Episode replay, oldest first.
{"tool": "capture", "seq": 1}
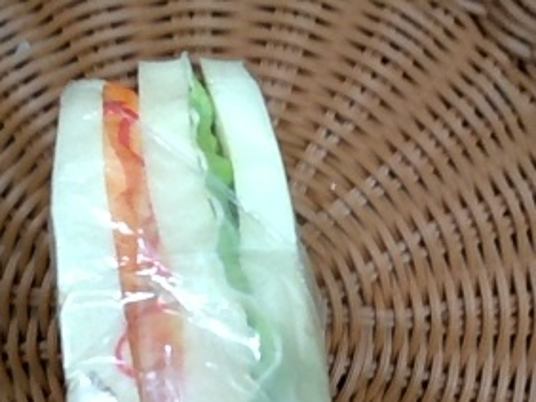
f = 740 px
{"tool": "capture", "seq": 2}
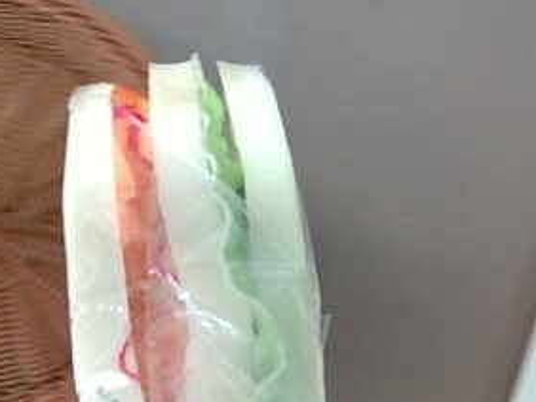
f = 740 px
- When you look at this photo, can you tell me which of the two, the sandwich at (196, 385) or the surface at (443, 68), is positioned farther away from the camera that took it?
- The surface at (443, 68) is deeper.
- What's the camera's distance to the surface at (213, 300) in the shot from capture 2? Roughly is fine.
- 13 cm or so.
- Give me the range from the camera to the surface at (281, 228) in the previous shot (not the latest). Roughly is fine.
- The camera is 15 cm from the surface at (281, 228) in the previous shot (not the latest).
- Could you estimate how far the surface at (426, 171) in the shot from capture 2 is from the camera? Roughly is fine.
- The surface at (426, 171) in the shot from capture 2 sits about 47 cm away.
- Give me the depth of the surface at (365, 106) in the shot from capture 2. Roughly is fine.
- Its depth is about 46 cm.
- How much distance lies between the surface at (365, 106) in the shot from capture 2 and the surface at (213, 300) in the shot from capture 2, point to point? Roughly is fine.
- Straight line: 35 cm.
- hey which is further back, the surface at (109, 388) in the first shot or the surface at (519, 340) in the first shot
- The surface at (519, 340) in the first shot sits farther back.
